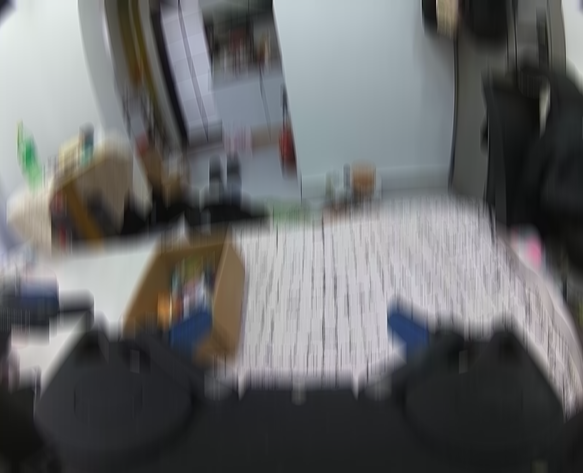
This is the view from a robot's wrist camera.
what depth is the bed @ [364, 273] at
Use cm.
47.0 cm
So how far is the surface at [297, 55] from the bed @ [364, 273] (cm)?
119.1 cm
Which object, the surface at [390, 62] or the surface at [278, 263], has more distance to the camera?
the surface at [390, 62]
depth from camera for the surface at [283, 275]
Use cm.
51.2 cm
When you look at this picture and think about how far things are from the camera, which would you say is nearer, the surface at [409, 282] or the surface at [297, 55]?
the surface at [409, 282]
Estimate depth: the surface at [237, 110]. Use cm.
240.1 cm
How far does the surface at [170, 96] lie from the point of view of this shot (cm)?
268.6 cm
